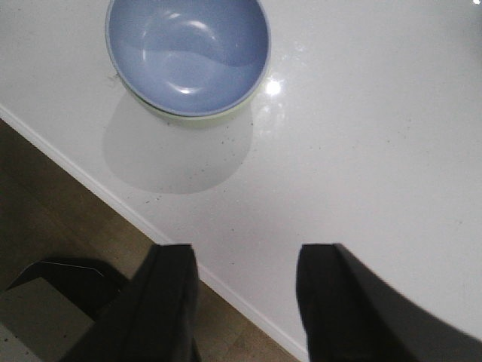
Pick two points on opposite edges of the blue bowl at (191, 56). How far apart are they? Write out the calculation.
Real size ~ 13.0 cm
Opposite edges: (111, 58), (267, 58)
Size in pixels = 267 - 111 = 156 px
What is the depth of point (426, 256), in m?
0.336
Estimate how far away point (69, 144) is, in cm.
34.8
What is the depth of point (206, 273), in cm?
31.9
